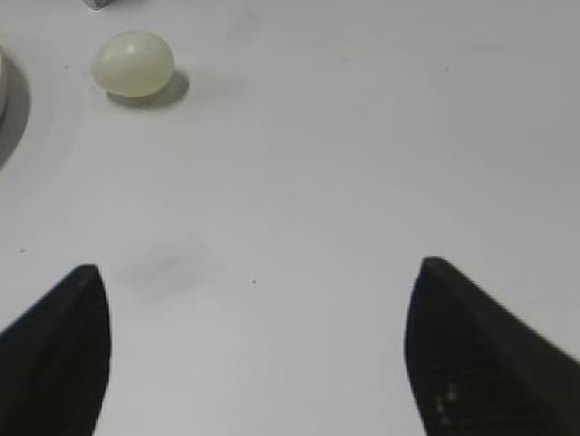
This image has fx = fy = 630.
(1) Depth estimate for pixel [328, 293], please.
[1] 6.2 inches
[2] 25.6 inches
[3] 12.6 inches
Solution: 3
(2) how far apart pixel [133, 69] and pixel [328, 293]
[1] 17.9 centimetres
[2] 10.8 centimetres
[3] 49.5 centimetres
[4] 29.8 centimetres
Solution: 1
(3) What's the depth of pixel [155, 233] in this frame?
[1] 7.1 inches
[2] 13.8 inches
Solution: 2
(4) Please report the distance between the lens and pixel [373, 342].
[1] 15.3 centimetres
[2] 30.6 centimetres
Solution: 2
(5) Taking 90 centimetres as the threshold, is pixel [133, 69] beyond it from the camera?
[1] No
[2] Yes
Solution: 1
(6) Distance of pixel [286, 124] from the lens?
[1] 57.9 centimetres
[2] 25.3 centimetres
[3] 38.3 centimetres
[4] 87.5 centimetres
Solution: 3
